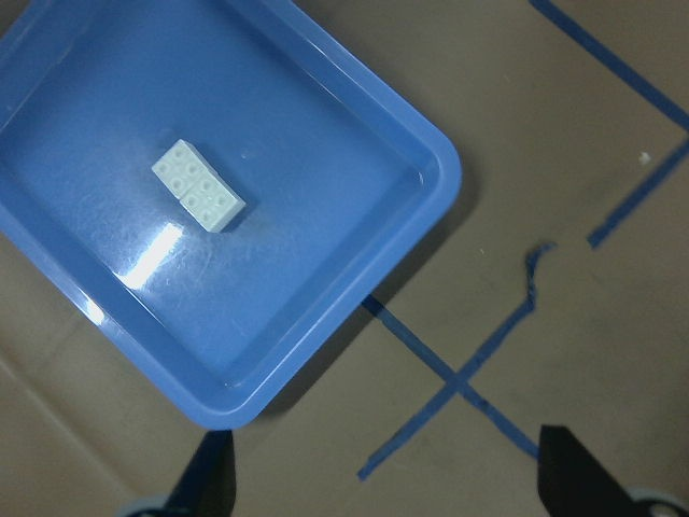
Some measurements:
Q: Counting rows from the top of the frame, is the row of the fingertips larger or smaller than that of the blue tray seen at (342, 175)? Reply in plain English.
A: The row number is larger for the fingertips.
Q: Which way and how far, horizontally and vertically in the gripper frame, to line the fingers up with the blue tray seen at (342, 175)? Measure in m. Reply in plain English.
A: To line the gripper up with the blue tray seen at (342, 175) in its own frame, it should move 0.015 metres to the left and 0.095 metres up.
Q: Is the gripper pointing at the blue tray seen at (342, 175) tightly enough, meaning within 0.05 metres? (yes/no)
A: No.
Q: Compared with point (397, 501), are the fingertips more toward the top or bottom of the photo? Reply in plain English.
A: The fingertips are nearer the top of the photo than point (397, 501).
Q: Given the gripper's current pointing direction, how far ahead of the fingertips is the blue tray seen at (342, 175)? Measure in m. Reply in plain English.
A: Along the tool axis, the blue tray seen at (342, 175) sits beyond the tool tip by 0.221 metres.
